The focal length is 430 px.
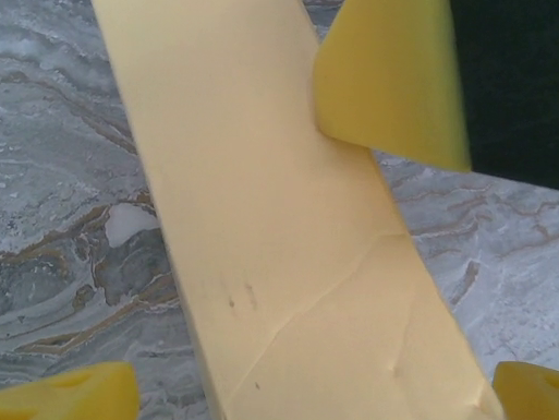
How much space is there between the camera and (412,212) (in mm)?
198

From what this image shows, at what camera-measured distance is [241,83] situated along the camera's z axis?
0.089 m

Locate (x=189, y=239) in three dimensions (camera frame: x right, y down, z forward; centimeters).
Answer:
(-1.6, 0.5, 7.8)

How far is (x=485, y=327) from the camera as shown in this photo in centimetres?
17.8

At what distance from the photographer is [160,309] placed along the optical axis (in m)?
0.170

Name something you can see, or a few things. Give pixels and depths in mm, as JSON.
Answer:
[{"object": "paper box", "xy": [280, 236], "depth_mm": 79}]

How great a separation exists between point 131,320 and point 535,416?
0.140 metres

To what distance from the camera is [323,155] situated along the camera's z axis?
0.277ft

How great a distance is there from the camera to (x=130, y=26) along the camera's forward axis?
9.2cm

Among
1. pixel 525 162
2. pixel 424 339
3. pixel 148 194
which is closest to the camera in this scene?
pixel 525 162

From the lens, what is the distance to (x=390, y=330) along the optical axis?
0.241 feet

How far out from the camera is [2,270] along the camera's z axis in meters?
0.170

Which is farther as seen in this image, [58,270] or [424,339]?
[58,270]

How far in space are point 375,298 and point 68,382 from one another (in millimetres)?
60

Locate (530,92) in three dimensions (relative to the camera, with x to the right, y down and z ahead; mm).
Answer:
(29, -13, 47)

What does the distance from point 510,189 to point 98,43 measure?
21.8 cm

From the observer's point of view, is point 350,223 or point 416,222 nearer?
point 350,223
